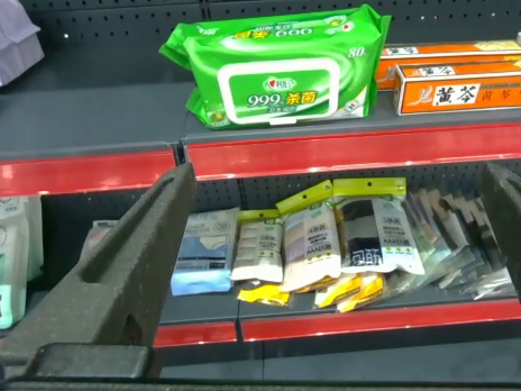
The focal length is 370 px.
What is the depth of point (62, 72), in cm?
53.1
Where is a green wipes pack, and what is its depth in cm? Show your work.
Location: (281, 66)
Endpoints: (273, 17), (283, 124)
Size in the image = √((283 - 273)² + (124 - 17)²) = 107 px
Real size ≈ 10.5 cm
Distance from the camera = focal length × real size / size in the image = 370 × 10.5 / 107 = 36.3 cm
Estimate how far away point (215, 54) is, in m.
0.33
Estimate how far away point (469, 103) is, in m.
0.42
